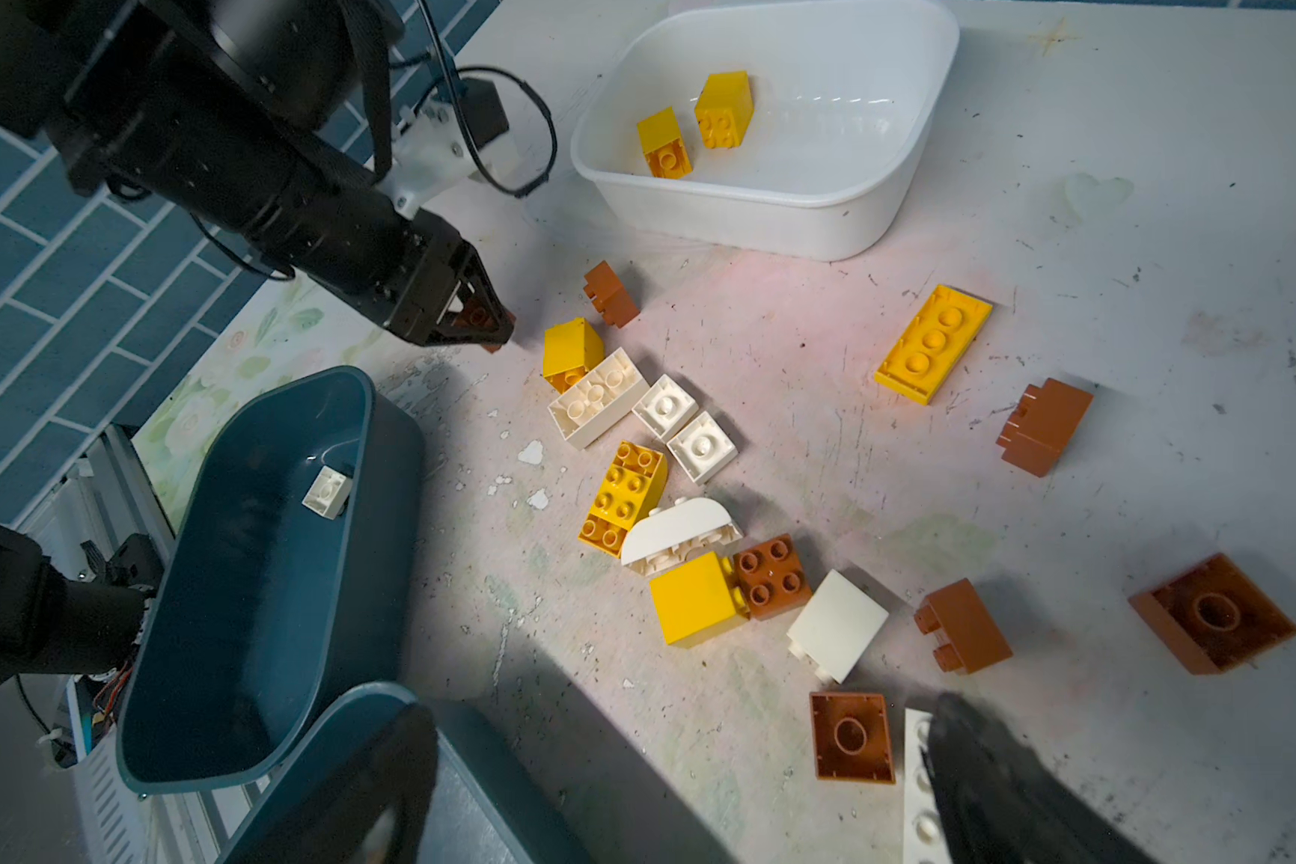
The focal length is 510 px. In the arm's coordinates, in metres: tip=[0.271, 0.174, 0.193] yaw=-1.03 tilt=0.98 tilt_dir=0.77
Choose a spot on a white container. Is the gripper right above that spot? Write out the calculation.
White container: pixel (847, 61)
Going straight down, the gripper lands at: (789, 718)
Error right in the picture: about 0.093 m
Error up in the picture: about 0.391 m
Picture right, in the arm's axes = (cos(yaw), sin(yaw)) = (cos(-1.03), sin(-1.03)) = (0.515, -0.857)
Picture up, in the arm's axes = (-sin(yaw), cos(yaw)) = (0.857, 0.515)
Move = error right * picture right + error up * picture up = 0.093 * (0.515, -0.857) + 0.391 * (0.857, 0.515) = (0.383, 0.122) m
New position = tip + move = (0.271, 0.174) + (0.383, 0.122) = (0.654, 0.296) m
Length of the move = sqrt(0.383^2 + 0.122^2) = 0.402 m
Lined up (within 0.02 m)? 0.402 >= 0.02, so no
